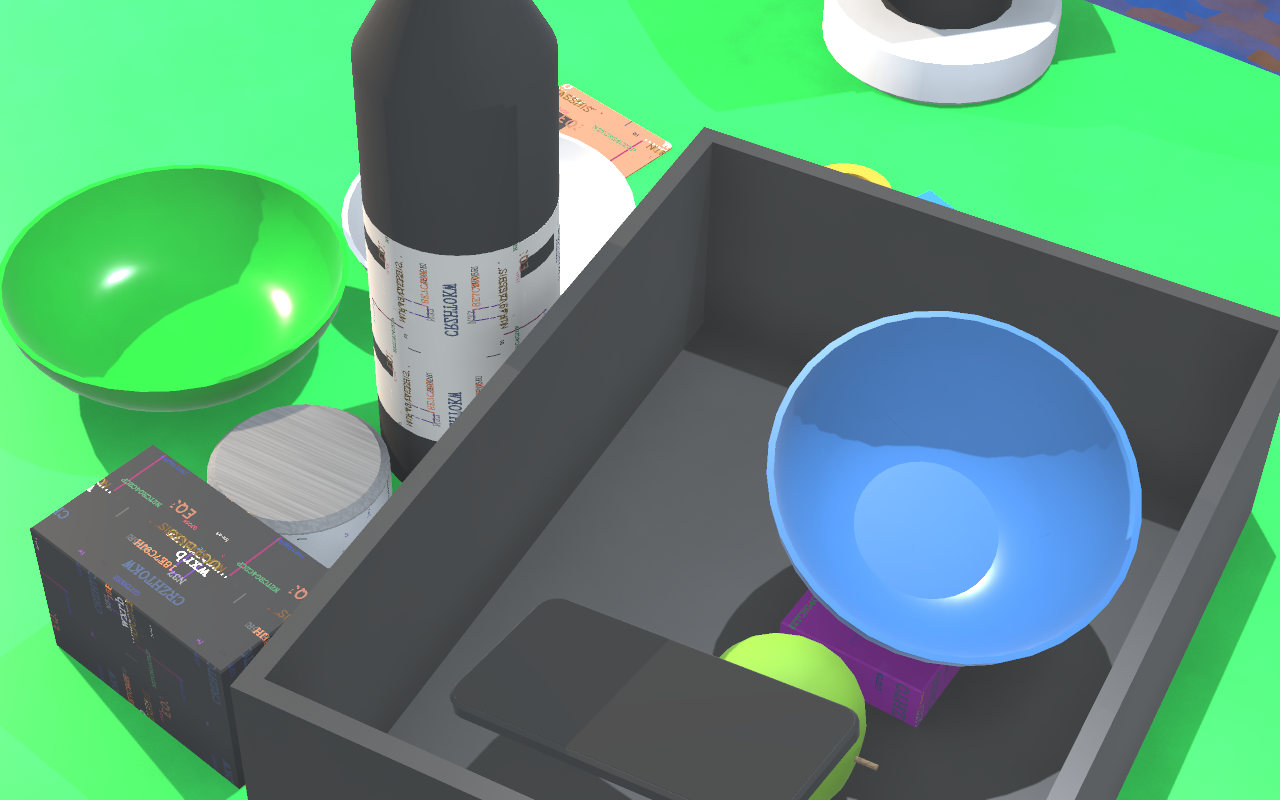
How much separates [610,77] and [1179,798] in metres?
0.573

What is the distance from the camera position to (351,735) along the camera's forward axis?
874 mm

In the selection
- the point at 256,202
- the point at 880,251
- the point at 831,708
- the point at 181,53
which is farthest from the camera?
the point at 181,53

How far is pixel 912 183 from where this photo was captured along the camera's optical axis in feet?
4.308

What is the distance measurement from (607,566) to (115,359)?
0.284 m

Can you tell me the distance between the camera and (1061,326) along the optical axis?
1.107 meters

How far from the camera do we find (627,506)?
112.4cm

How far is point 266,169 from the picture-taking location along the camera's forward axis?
4.302ft

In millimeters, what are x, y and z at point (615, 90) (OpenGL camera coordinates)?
(-14, 180, -1371)

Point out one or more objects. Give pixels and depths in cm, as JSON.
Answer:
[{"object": "bowl", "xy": [953, 488], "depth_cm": 106.9}, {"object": "can", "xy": [305, 475], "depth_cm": 109.0}]

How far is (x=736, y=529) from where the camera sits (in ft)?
3.657

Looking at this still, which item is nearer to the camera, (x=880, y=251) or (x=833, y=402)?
(x=833, y=402)

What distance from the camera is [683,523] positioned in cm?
111.7

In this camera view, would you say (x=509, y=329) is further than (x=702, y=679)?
Yes

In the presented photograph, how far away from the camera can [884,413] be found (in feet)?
3.506

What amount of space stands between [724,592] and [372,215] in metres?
0.237

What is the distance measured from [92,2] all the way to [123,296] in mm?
282

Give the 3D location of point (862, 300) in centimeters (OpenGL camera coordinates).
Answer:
(10.9, 4.9, -115.8)
